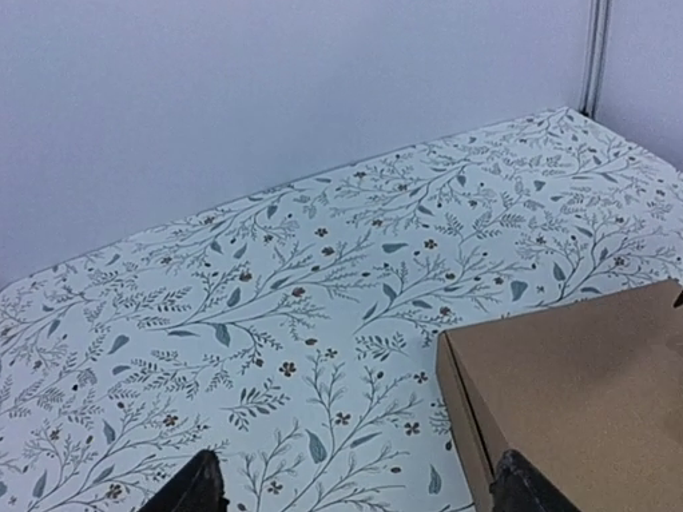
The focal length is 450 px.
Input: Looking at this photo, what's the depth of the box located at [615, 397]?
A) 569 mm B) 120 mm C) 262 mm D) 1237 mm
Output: C)
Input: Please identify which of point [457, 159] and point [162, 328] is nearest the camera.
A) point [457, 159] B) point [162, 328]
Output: B)
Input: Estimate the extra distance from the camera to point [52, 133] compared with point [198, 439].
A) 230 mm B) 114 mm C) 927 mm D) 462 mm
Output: B)
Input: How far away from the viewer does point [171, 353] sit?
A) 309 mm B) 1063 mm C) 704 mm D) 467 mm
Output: D)
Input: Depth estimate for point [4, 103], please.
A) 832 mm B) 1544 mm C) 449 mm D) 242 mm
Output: C)
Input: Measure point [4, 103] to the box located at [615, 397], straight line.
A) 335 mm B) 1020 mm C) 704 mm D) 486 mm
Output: C)
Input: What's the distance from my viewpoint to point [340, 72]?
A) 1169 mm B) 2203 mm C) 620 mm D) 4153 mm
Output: C)
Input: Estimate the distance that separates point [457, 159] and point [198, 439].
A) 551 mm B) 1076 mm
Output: A)
